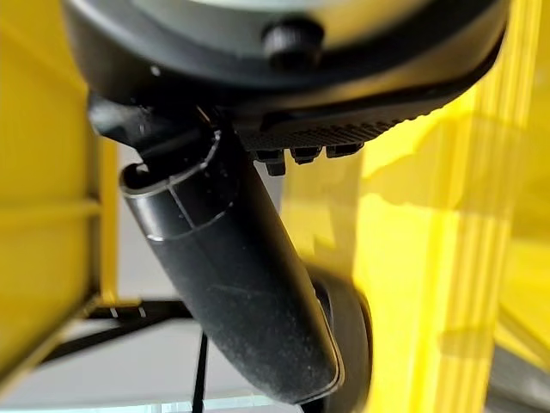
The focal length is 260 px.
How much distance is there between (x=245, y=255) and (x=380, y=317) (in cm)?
18.3

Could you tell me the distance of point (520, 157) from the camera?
140 mm

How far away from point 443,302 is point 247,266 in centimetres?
13.7

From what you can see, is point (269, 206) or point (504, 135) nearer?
point (269, 206)

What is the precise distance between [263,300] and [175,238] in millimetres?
26

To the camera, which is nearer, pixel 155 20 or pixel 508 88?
pixel 155 20

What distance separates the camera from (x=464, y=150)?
0.139m

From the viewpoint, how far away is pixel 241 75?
0.046 metres

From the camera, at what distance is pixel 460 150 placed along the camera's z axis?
0.466 ft

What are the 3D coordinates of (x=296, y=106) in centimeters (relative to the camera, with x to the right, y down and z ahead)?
(0.4, -2.2, 5.4)

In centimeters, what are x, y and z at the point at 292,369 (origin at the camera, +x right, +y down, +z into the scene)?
(0.5, 4.5, 7.6)

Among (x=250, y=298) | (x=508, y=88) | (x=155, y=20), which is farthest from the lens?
(x=508, y=88)

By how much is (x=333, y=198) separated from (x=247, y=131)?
0.812ft

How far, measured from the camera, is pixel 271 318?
0.068 m

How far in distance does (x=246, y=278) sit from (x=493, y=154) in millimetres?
152

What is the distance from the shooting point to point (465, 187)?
0.140 meters

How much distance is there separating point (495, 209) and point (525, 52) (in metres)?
0.084

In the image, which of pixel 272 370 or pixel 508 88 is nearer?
pixel 272 370

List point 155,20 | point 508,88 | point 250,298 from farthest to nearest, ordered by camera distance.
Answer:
point 508,88 → point 250,298 → point 155,20

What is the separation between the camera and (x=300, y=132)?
0.228 feet

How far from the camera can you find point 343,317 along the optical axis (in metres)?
0.232

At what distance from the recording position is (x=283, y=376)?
0.076 metres

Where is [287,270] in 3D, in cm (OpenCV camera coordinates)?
(0.3, 1.5, 6.8)
